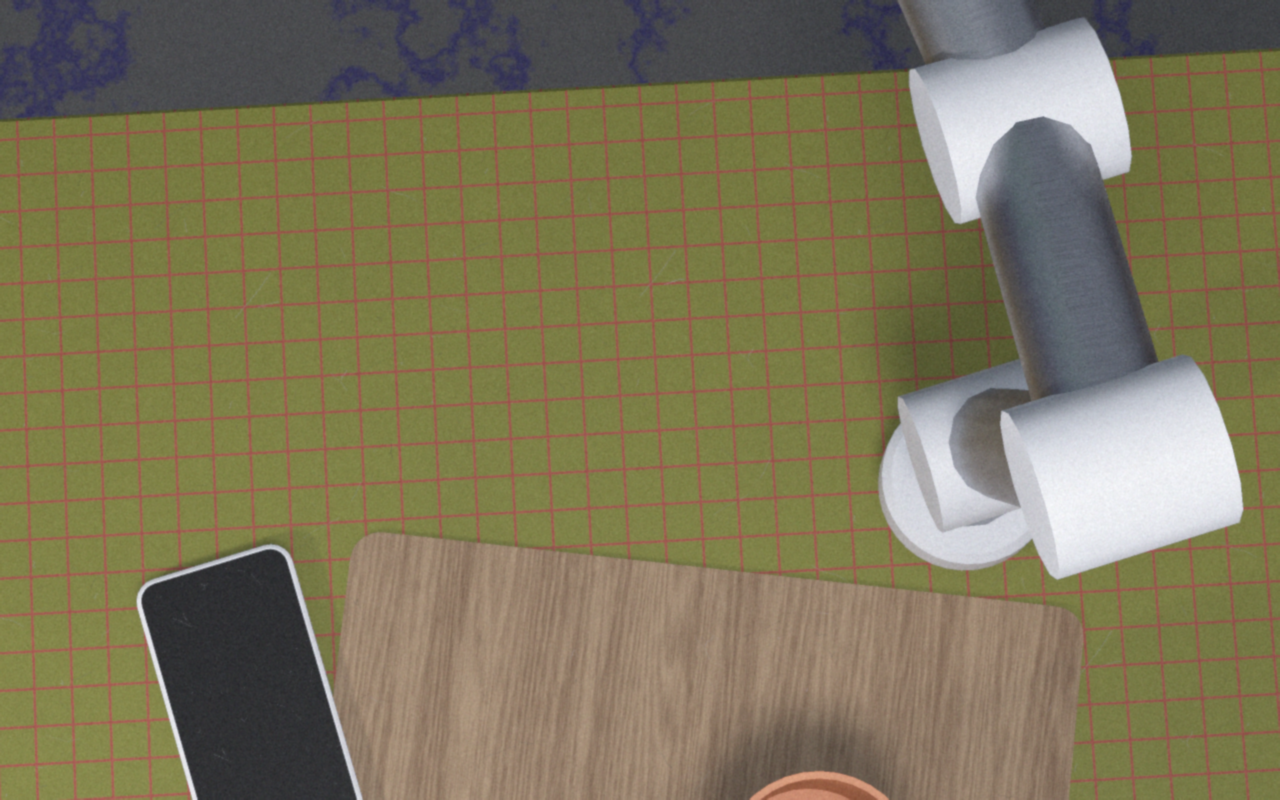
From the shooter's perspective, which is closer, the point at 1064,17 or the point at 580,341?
the point at 580,341

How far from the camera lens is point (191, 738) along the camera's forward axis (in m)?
1.609

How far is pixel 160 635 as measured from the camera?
1616 millimetres

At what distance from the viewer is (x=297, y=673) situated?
5.294ft

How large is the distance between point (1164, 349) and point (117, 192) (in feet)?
1.622

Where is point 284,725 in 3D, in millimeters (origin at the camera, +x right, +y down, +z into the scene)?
(-162, 148, 1610)

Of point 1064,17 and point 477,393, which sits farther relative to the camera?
point 1064,17

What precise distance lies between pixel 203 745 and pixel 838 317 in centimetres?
35.3

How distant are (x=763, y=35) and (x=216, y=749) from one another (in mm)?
934

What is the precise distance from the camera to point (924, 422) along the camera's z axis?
4.814 feet

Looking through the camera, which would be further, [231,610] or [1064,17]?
[1064,17]

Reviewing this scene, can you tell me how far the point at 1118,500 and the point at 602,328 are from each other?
0.505 m

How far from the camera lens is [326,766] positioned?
1607mm

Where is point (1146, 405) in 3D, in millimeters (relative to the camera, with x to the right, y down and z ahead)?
(170, 2, 1185)

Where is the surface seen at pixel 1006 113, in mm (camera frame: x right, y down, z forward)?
(132, -103, 1277)

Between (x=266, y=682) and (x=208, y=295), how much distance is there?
184 mm

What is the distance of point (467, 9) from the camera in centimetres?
240.6

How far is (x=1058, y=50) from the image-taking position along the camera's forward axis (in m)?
1.285

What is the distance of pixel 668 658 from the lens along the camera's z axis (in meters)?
1.623

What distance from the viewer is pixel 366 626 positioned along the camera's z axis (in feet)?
5.332
